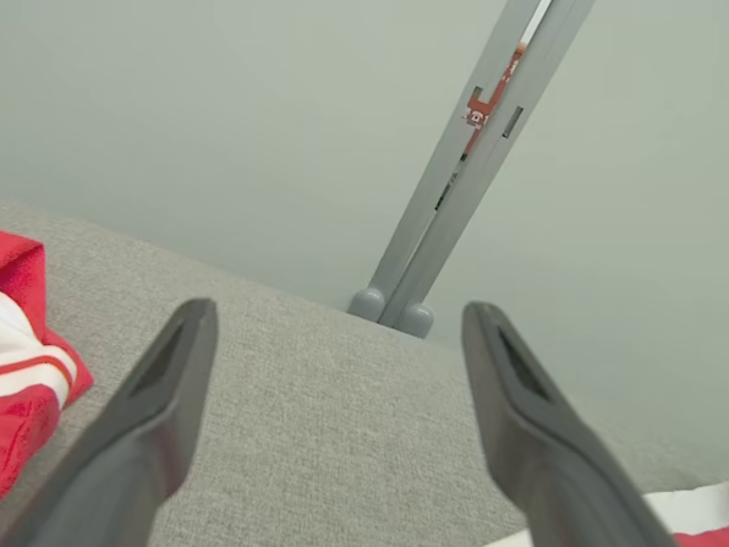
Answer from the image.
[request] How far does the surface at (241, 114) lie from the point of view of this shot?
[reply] 62.9cm
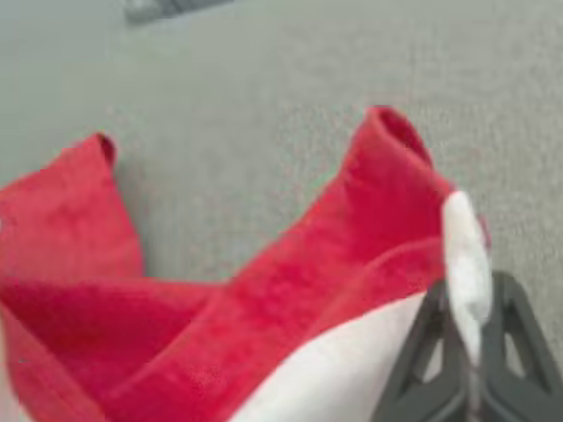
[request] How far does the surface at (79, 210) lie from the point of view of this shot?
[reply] 24.8cm
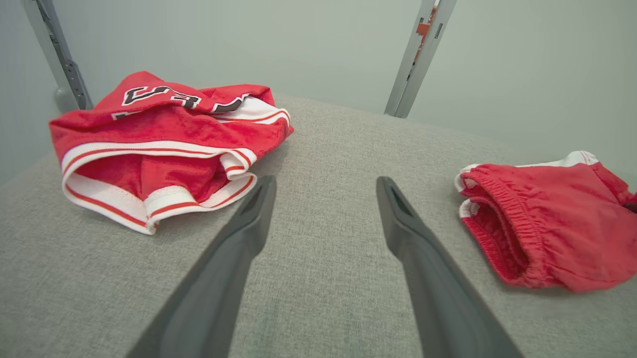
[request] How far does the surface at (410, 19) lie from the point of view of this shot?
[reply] 59.4cm
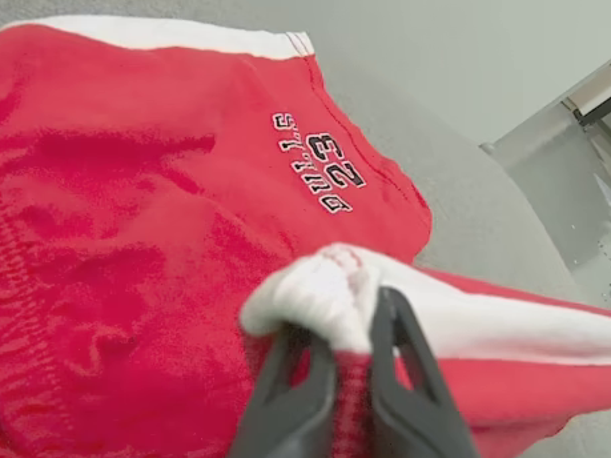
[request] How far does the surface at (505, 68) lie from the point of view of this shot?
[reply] 111.5cm
